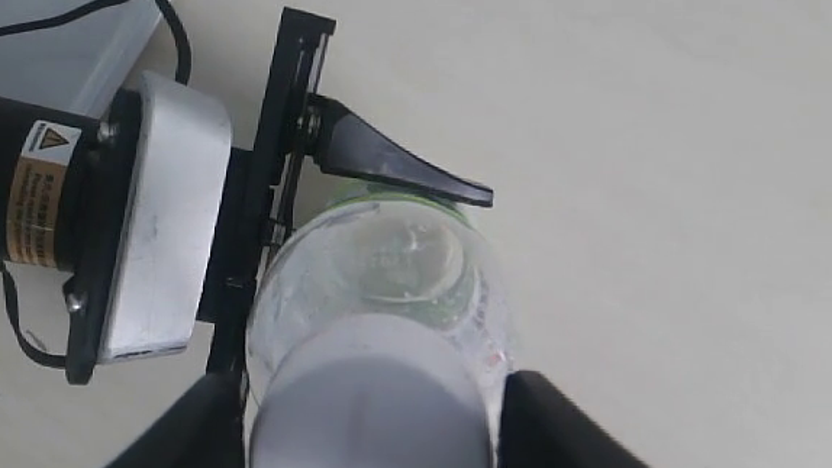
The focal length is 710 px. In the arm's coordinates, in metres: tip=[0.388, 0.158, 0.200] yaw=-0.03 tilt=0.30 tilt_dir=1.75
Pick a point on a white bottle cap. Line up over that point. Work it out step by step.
White bottle cap: at (373, 464)
Where the gripper would land: (375, 426)
Gap right in the image ≈ 0.000 m
Gap up in the image ≈ -0.002 m
Image right, in the arm's axes = (cos(yaw), sin(yaw)) = (cos(-0.03), sin(-0.03)) = (1.000, -0.030)
Image up, in the arm's axes = (-sin(yaw), cos(yaw)) = (0.030, 1.000)
Move = gap right × image right + gap up × image up = 0.000 × (1.000, -0.030) + (-0.002) × (0.030, 1.000) = (0.000, -0.002) m
Goal = tip + move = (0.388, 0.158) + (0.000, -0.002) = (0.388, 0.156) m
Length of the move = √(0.000² + (-0.002)²) = 0.002 m
Lined up before moving (within 0.02 m)? 0.002 < 0.02, so yes
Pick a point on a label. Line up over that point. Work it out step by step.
Label: at (51, 142)
Where the gripper would land: (375, 426)
Gap right in the image ≈ -0.112 m
Gap up in the image ≈ 0.052 m
Image right, in the arm's axes = (cos(yaw), sin(yaw)) = (cos(-0.03), sin(-0.03)) = (1.000, -0.030)
Image up, in the arm's axes = (-sin(yaw), cos(yaw)) = (0.030, 1.000)
Move = gap right × image right + gap up × image up = -0.112 × (1.000, -0.030) + 0.052 × (0.030, 1.000) = (-0.110, 0.055) m
Goal = tip + move = (0.388, 0.158) + (-0.110, 0.055) = (0.278, 0.213) m
Length of the move = √((-0.110)² + 0.055²) = 0.123 m
Lined up before moving (within 0.02 m)? 0.123 ≥ 0.02, so no
